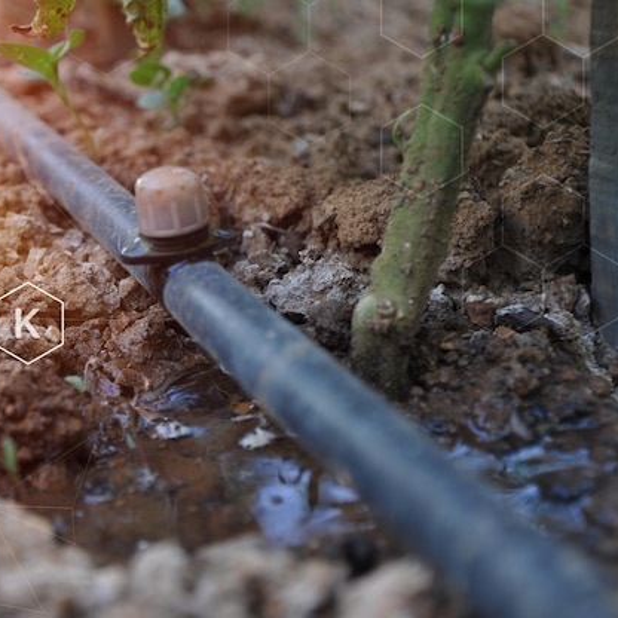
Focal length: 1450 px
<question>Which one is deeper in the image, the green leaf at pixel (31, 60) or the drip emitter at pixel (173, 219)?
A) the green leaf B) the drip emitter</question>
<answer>A</answer>
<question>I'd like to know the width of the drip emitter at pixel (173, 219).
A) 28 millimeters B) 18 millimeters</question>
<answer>A</answer>
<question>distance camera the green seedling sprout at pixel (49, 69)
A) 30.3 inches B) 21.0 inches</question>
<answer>B</answer>
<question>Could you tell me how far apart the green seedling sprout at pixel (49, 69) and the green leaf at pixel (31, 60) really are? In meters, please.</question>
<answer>0.009 meters</answer>
